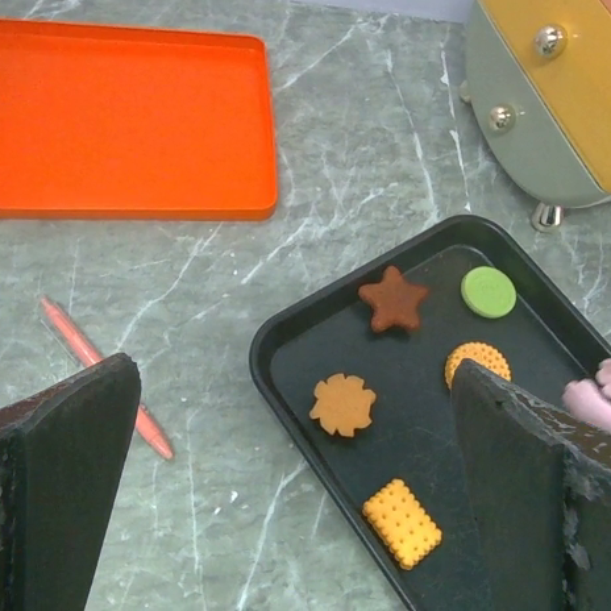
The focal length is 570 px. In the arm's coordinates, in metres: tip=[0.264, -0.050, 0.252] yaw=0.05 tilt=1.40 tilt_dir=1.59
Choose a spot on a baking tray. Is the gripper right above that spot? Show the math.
Baking tray: at (32, 117)
Where the gripper would land: (240, 510)
Gap right in the picture ≈ -0.196 m
Gap up in the picture ≈ 0.298 m
Picture right, in the arm's axes = (cos(yaw), sin(yaw)) = (cos(0.05), sin(0.05)) = (0.999, 0.050)
Picture up, in the arm's axes = (-sin(yaw), cos(yaw)) = (-0.050, 0.999)
Move = gap right · picture right + gap up · picture up = -0.196 · (0.999, 0.050) + 0.298 · (-0.050, 0.999) = (-0.211, 0.288) m
Goal = tip + move = (0.264, -0.050) + (-0.211, 0.288) = (0.053, 0.238) m
Length of the move = √((-0.211)² + 0.288²) = 0.357 m
Lined up (within 0.02 m)? 0.357 ≥ 0.02, so no
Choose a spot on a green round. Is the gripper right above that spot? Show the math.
Green round: at (486, 285)
Where the gripper would land: (240, 510)
Gap right in the picture ≈ 0.180 m
Gap up in the picture ≈ 0.175 m
Picture right, in the arm's axes = (cos(yaw), sin(yaw)) = (cos(0.05), sin(0.05)) = (0.999, 0.050)
Picture up, in the arm's axes = (-sin(yaw), cos(yaw)) = (-0.050, 0.999)
Move = gap right · picture right + gap up · picture up = 0.180 · (0.999, 0.050) + 0.175 · (-0.050, 0.999) = (0.171, 0.184) m
Goal = tip + move = (0.264, -0.050) + (0.171, 0.184) = (0.435, 0.134) m
Length of the move = √(0.171² + 0.184²) = 0.251 m
Lined up (within 0.02 m)? 0.251 ≥ 0.02, so no
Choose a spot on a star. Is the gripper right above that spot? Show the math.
Star: at (393, 295)
Where the gripper would land: (240, 510)
Gap right in the picture ≈ 0.100 m
Gap up in the picture ≈ 0.152 m
Picture right, in the arm's axes = (cos(yaw), sin(yaw)) = (cos(0.05), sin(0.05)) = (0.999, 0.050)
Picture up, in the arm's axes = (-sin(yaw), cos(yaw)) = (-0.050, 0.999)
Move = gap right · picture right + gap up · picture up = 0.100 · (0.999, 0.050) + 0.152 · (-0.050, 0.999) = (0.092, 0.157) m
Goal = tip + move = (0.264, -0.050) + (0.092, 0.157) = (0.356, 0.107) m
Length of the move = √(0.092² + 0.157²) = 0.182 m
Lined up (within 0.02 m)? 0.182 ≥ 0.02, so no
